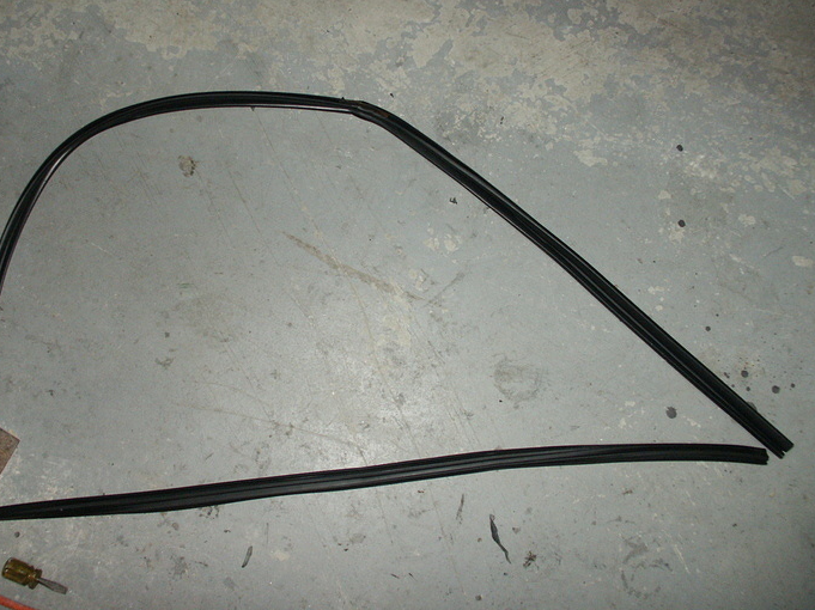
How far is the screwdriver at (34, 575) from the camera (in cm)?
95.4
